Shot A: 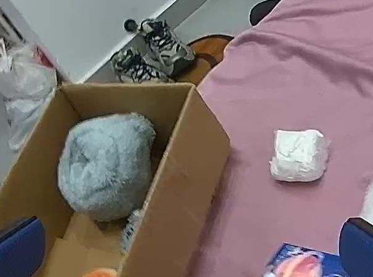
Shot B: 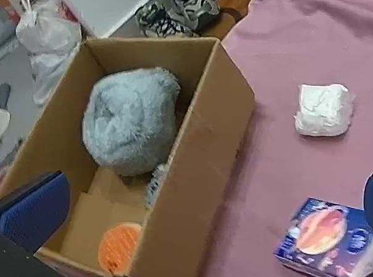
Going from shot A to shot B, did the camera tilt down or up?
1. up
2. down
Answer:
2. down
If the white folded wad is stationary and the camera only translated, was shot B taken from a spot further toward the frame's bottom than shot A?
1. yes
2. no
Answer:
1. yes
